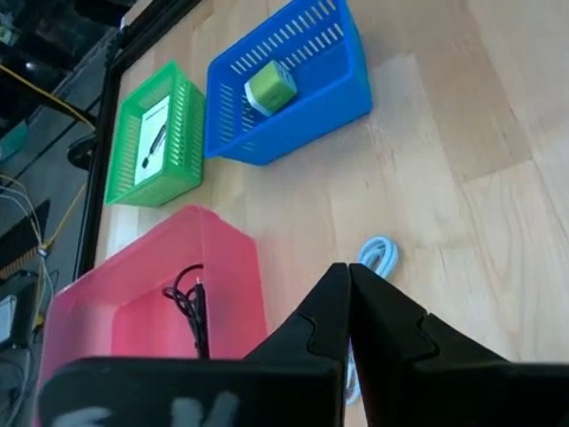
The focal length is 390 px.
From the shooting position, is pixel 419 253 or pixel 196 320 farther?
pixel 196 320

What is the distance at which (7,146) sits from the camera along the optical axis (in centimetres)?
448.7

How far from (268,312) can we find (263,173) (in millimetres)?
131

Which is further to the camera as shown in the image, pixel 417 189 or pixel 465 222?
pixel 417 189

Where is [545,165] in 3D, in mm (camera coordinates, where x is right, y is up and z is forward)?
(152, 28, 214)

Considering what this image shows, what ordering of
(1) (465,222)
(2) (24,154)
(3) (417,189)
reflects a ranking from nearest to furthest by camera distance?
(1) (465,222), (3) (417,189), (2) (24,154)

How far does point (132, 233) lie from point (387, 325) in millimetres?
477

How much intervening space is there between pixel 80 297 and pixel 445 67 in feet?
1.39

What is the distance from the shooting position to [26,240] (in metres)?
3.49

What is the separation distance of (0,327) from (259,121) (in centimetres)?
336.8

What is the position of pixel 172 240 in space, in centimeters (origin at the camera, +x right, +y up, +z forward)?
(-10.0, -2.4, 35.0)

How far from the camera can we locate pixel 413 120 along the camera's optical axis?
0.28 m

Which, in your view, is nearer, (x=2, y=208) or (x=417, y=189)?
(x=417, y=189)

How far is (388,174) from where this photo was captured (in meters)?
0.28

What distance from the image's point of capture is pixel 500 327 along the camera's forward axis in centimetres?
20.4

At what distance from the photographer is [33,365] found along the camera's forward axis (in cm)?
266.6

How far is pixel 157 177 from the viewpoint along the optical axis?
1.309 feet

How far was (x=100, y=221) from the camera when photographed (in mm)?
567

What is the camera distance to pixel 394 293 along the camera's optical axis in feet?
0.28

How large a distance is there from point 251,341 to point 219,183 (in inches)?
7.15

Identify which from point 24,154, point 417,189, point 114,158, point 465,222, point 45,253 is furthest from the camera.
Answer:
point 24,154

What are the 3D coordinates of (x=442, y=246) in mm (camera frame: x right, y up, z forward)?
(101, -21, 238)

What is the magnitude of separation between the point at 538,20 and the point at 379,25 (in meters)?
0.13
